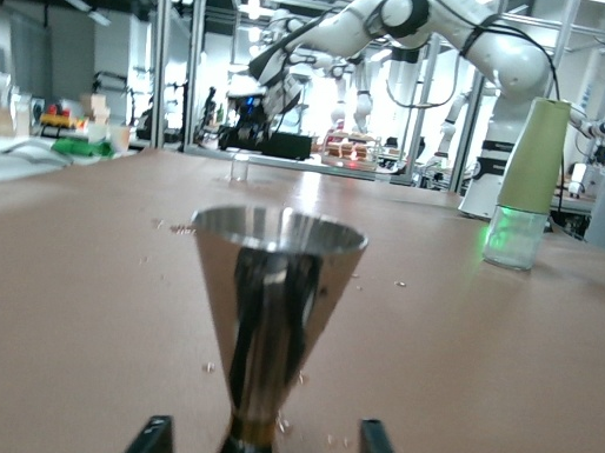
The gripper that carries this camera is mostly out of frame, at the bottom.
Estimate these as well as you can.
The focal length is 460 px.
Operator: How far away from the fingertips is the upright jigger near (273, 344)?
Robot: 0.063 m
